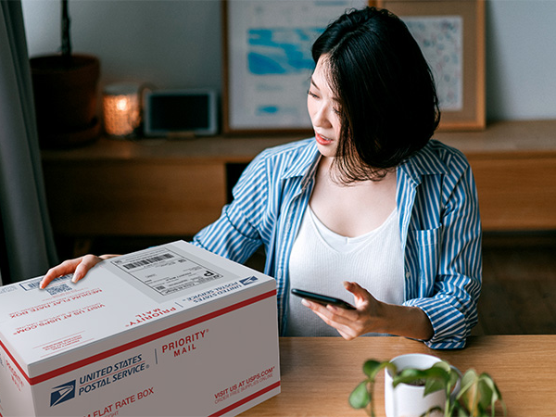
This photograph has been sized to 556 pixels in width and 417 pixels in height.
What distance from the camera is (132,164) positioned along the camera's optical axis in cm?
249

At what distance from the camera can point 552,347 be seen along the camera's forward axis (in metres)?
1.12

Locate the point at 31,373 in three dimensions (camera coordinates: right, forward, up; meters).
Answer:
(-0.28, 0.73, -0.19)

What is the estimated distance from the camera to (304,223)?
1.35 metres

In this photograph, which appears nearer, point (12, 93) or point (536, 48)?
point (12, 93)

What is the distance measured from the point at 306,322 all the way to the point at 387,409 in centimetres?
48

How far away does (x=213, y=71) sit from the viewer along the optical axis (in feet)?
9.34

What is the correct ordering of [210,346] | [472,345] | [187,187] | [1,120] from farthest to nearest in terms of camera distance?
1. [187,187]
2. [1,120]
3. [472,345]
4. [210,346]

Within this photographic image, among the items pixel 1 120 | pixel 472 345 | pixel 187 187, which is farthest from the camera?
pixel 187 187

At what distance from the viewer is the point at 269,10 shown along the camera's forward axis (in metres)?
2.70

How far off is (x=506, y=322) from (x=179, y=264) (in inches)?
73.5

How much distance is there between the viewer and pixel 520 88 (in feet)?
9.46

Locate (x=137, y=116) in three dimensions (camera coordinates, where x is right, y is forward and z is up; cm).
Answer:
(-60, 274, 39)

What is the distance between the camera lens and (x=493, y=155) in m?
2.53

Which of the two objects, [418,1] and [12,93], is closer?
[12,93]

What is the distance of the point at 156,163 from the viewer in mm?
2499

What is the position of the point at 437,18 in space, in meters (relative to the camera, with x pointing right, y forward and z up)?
(0.68, 2.75, 0.81)

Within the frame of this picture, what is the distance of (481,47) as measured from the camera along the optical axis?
2.76 m

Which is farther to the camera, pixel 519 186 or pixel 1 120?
pixel 519 186

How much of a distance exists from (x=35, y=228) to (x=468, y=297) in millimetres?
1279

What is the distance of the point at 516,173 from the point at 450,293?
4.83 feet

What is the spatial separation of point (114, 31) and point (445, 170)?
6.28 feet

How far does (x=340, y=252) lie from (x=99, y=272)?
1.71 feet
